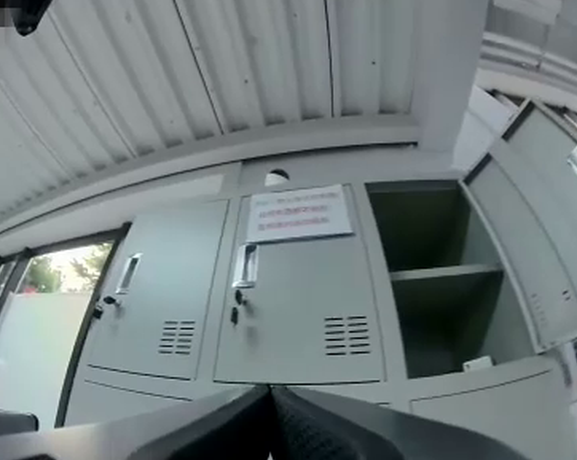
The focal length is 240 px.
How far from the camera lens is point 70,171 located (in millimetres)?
1647

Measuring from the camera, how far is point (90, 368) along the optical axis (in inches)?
13.25

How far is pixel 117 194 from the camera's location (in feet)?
5.192

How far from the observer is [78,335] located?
3.631 feet

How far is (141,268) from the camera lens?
1.597 ft

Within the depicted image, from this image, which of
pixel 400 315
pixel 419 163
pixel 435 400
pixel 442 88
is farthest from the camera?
pixel 419 163

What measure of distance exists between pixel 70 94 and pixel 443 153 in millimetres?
2461

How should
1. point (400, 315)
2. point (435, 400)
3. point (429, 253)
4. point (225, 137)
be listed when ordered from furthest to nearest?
point (225, 137)
point (429, 253)
point (400, 315)
point (435, 400)

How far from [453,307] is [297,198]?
19.83 inches

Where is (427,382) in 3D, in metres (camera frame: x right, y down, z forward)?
(0.204, 0.210, 0.277)

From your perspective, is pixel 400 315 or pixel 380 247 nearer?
pixel 380 247

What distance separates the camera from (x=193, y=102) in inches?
55.33

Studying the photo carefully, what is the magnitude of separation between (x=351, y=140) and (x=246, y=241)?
1200 millimetres

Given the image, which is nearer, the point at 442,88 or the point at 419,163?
the point at 442,88

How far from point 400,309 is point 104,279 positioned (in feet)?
5.789

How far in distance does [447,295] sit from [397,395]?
1.081 ft

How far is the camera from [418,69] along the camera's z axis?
4.040 feet

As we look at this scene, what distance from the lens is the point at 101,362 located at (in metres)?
0.344

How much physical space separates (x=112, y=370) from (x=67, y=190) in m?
2.145

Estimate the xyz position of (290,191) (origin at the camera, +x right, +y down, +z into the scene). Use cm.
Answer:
(0.6, -9.0, 57.2)

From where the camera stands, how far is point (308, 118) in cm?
154.0

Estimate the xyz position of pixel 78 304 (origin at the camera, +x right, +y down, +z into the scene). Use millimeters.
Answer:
(-1582, 517, 1381)
